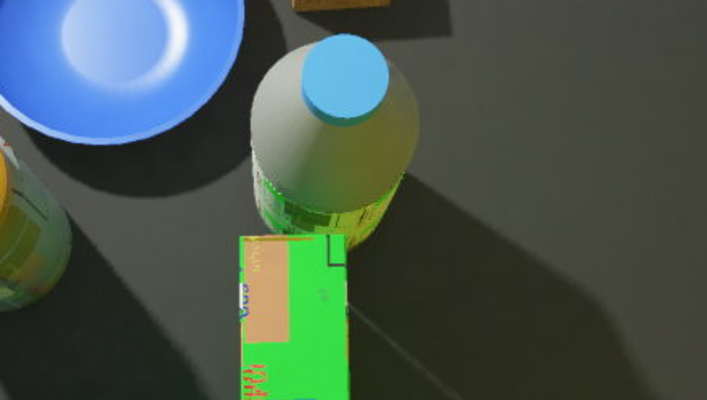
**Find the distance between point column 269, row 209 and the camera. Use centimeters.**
~56.9 cm

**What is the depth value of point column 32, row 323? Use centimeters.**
~61.7 cm

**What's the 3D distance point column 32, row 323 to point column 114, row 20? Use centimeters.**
~15.7 cm

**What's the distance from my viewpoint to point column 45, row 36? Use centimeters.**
~63.9 cm

